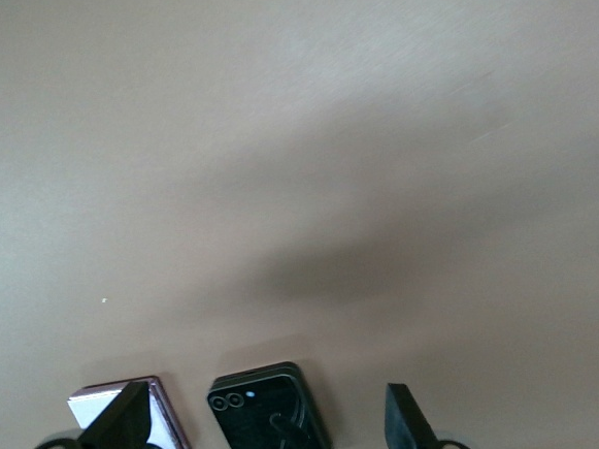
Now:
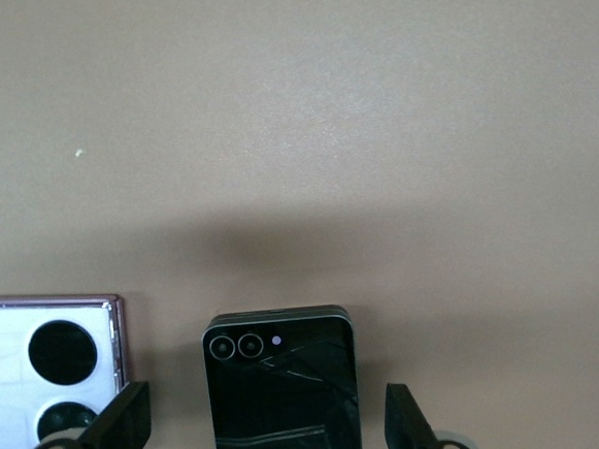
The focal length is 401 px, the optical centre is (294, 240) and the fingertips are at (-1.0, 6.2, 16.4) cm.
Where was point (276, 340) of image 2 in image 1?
[250, 394]
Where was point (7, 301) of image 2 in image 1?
[95, 391]
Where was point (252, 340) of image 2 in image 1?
[234, 396]
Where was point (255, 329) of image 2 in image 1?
[235, 390]
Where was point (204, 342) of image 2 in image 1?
[208, 401]
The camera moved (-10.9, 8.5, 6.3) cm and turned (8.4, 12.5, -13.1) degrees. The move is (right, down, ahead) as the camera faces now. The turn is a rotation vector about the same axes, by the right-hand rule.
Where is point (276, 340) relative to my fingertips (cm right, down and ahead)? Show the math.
Match in image 1: (250, 394)
Lens distortion: small
Without the rotation = (250, 394) rotated by (-8.4, -12.5, 13.1) degrees = (105, 451)
Disparity in x = 105 - 276 = -171 px
Pixels from centre = 105 - 294 = -189 px
Depth = (focal length × move right - pixels from centre × move ahead) / disparity = (401 × (-10.9) - (-189) × 6.3) / (-171) = (-4370.9 - (-1190.7)) / (-171) = -3180.2 / (-171) = 18.6 cm
Right of the camera = (x - centre x) × depth / focal length = (276 - 294) × 18.6 / 401 = -0.8 cm
Down from the camera = (y - centre y) × depth / focal length = (340 - 240) × 18.6 / 401 = 4.6 cm
From the fingertips = (right, down, depth) - fingertips = (-0.8, 4.6, 18.6) - (-1.0, 6.2, 16.4) = (0.2, -1.6, 2.2) cm
Between the fingers? no
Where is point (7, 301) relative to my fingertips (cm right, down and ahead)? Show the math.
Match in image 1: (95, 391)
Lens distortion: small
Without the rotation = (95, 391) rotated by (-8.4, -12.5, 13.1) degrees = (-95, 421)
Disparity in y = 421 - 301 = 120 px
Pixels from centre = 421 - 240 = 181 px
Depth = (focal length × move down - pixels from centre × move ahead) / disparity = (401 × 8.5 - 181 × 6.3) / 120 = (3408.5 - 1140.3) / 120 = 2268.2 / 120 = 18.9 cm
Right of the camera ≈ -13.7 cm
Down from the camera ≈ 2.9 cm
From the fingertips = (right, down, depth) - fingertips = (-13.7, 2.9, 18.9) - (-1.0, 6.2, 16.4) = (-12.7, -3.3, 2.5) cm
Between the fingers? no
